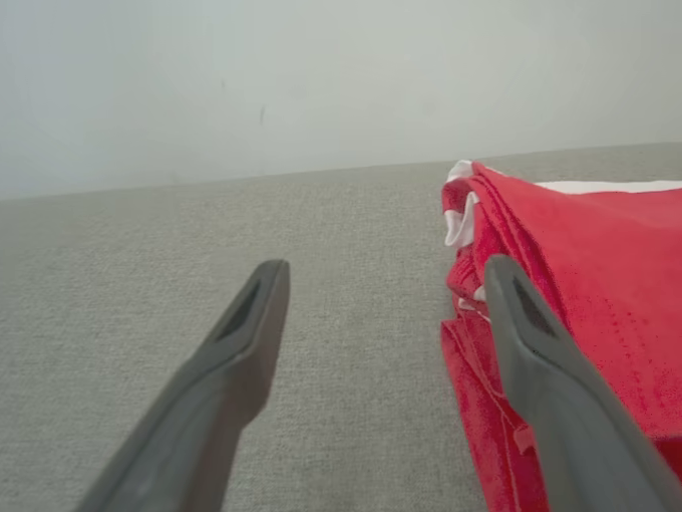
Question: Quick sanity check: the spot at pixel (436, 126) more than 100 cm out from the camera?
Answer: no

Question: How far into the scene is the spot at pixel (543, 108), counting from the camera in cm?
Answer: 49.3 cm.

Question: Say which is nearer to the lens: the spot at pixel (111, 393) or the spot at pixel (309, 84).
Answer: I'd say the spot at pixel (111, 393).

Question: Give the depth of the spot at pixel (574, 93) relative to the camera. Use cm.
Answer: About 48.0 cm.

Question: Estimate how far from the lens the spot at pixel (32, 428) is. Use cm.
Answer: Its depth is about 21.2 cm.

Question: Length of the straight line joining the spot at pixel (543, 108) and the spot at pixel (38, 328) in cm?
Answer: They're about 47.2 cm apart.

